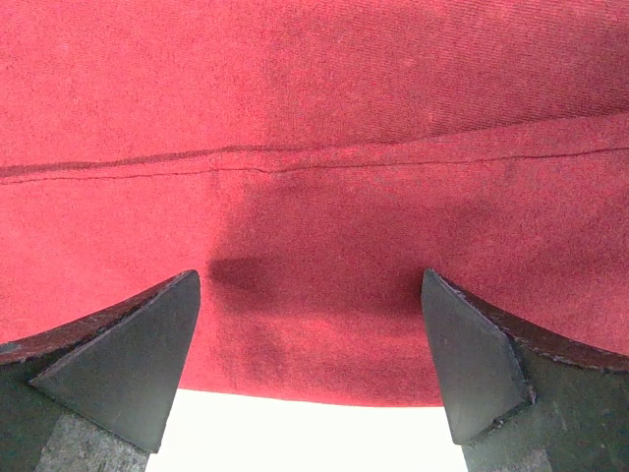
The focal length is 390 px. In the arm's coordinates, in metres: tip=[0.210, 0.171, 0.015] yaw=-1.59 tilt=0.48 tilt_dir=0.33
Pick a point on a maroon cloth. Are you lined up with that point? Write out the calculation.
Maroon cloth: pixel (287, 149)
Going straight down, the gripper lands at: (309, 278)
Offset right in the image ≈ -0.007 m
Offset up in the image ≈ 0.050 m
Image right, in the arm's axes = (cos(yaw), sin(yaw)) = (cos(-1.59), sin(-1.59)) = (-0.019, -1.000)
Image up, in the arm's axes = (-sin(yaw), cos(yaw)) = (1.000, -0.019)
Move = offset right × image right + offset up × image up = -0.007 × (-0.019, -1.000) + 0.050 × (1.000, -0.019) = (0.050, 0.006) m
Goal = tip + move = (0.210, 0.171) + (0.050, 0.006) = (0.260, 0.177) m
Length of the move = √(0.050² + 0.006²) = 0.050 m
Lined up (within 0.02 m)? 0.050 ≥ 0.02, so no
